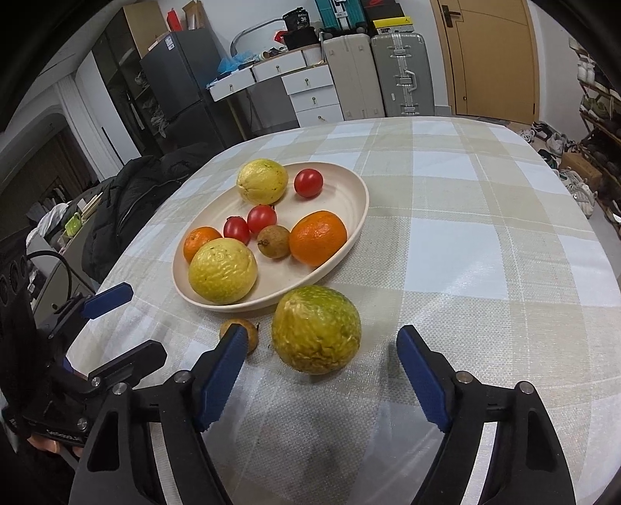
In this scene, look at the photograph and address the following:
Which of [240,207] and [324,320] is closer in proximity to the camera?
[324,320]

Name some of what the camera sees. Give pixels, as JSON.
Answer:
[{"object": "plate", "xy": [349, 229]}, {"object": "longan", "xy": [253, 337]}]

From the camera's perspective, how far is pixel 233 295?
163 millimetres

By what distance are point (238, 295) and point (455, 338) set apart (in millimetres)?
149

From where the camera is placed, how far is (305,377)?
13.4 centimetres

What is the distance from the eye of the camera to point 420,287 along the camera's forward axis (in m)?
0.15

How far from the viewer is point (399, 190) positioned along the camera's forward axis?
0.747ft

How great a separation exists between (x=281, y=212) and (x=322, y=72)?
1570mm

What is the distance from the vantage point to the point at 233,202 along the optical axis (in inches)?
10.90

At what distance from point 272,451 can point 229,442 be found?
3.2 cm

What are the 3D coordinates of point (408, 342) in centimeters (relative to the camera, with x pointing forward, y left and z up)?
(9.9, -3.9, -3.3)

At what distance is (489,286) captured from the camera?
136 millimetres

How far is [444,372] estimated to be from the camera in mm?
73

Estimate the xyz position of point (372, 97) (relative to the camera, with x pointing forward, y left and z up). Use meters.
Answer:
(1.275, -0.343, 1.150)

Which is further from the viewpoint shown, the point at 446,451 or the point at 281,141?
the point at 281,141

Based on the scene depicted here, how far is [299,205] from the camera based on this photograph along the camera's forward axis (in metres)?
0.25

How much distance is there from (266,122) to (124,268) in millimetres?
2143

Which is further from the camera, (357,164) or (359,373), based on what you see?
(357,164)
